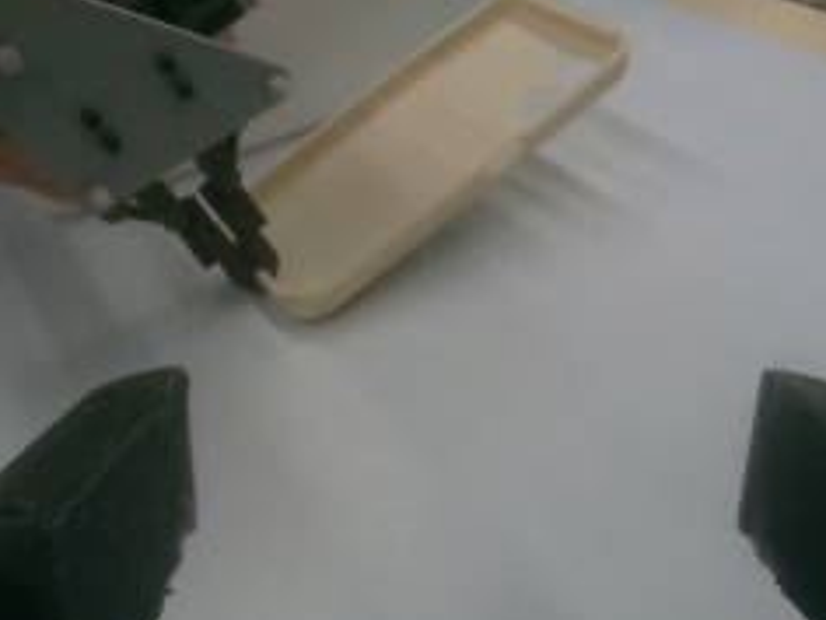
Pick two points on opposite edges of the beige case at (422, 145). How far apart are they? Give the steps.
Real size ≈ 15.7 cm
Edge pixels: (282, 254), (586, 18)
Size in the image = sqrt((586 - 282)^2 + (254 - 18)^2) = 385 px
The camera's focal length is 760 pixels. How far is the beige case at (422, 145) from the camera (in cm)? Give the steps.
Depth = focal length * real size / size in the image = 760 * 15.7 / 385 = 31.0 cm
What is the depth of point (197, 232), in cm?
27.4
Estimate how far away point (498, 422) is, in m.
0.247
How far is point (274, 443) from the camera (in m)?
0.249
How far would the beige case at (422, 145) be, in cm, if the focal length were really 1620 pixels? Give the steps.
Depth = focal length * real size / size in the image = 1620 * 15.7 / 385 = 66.1 cm
